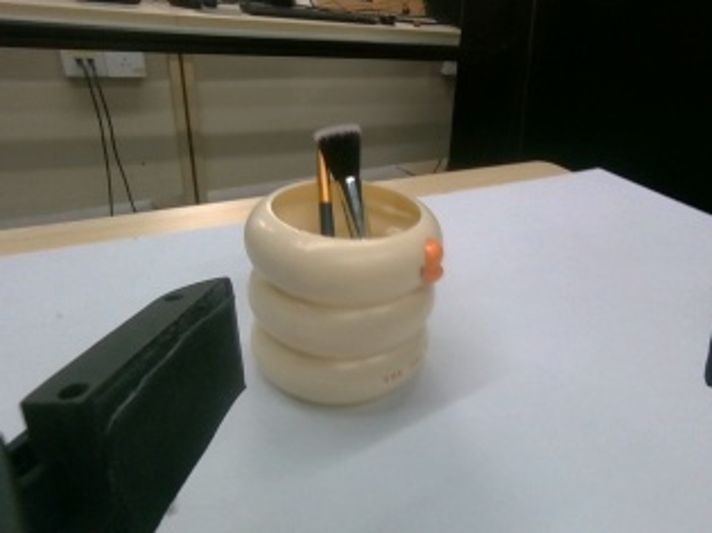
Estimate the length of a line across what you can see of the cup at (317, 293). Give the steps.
True size ~ 9.4 cm
Endpoints: (249, 293), (432, 293)
Apparent size = 432 - 249 = 183 px
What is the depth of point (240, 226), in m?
0.430
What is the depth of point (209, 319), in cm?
8.0
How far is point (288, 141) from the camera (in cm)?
160.6
